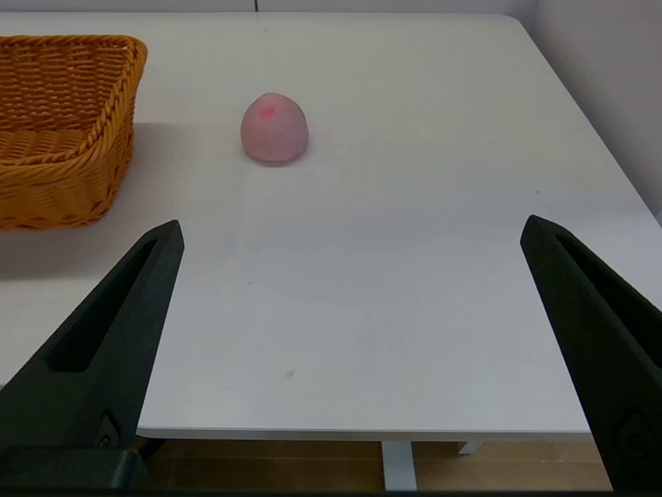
What is the distance between the camera and the point at 252,473 (millimeters)? No need to be exact. Return JSON.
Answer:
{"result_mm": 818}
The pale pink peach at 275,128 — depth (millimeters)? No need to be exact. Return JSON.
Answer:
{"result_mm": 380}
depth of the point at 472,112
Give it in millimeters. No need to be exact. Return JSON.
Answer:
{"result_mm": 463}
What's the depth of the point at 316,336 in this frame (millimeters)? No need to be exact. Return JSON.
Answer:
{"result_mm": 287}
Is the point at 277,334 more in the foreground than the point at 514,237? Return JSON.
Answer:
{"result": true}
Guess how far the point at 647,178 is from the lens. Give it in millimeters. No need to be exact. Return JSON.
Answer:
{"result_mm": 403}
How far is the pale pink peach at 275,128 located from the point at 514,237 (millimeters)? No need to be exact. Return JSON.
Answer:
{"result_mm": 213}
how far away is the point at 407,214 from the camera in this shot
Give it in millimeters. No need to be exact. Return JSON.
Answer:
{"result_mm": 363}
